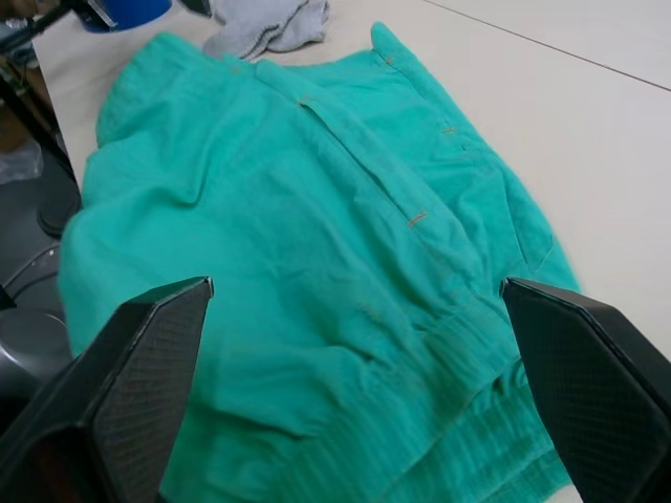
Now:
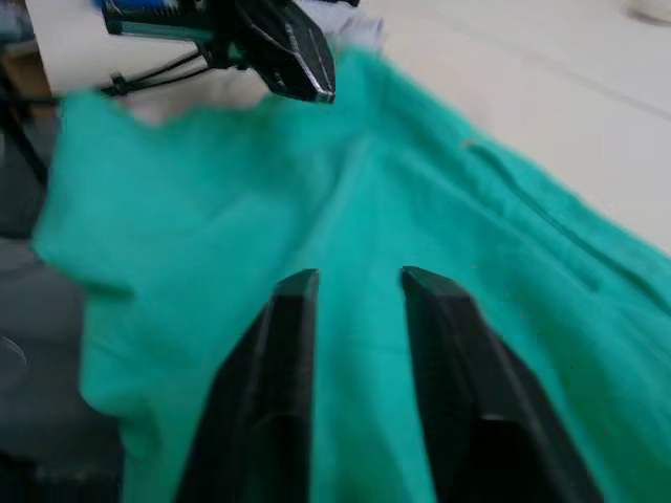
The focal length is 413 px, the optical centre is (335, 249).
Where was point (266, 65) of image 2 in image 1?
moved
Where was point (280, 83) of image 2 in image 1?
moved
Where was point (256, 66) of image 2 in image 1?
moved
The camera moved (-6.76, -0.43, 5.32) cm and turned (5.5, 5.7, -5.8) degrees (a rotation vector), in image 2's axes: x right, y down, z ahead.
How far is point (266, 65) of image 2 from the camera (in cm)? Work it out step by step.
Match in image 1: it moved, so can't triangulate
Estimated depth ~ 17.0 cm
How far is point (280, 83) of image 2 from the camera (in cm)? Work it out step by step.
Match in image 1: it moved, so can't triangulate
Estimated depth ~ 16.9 cm
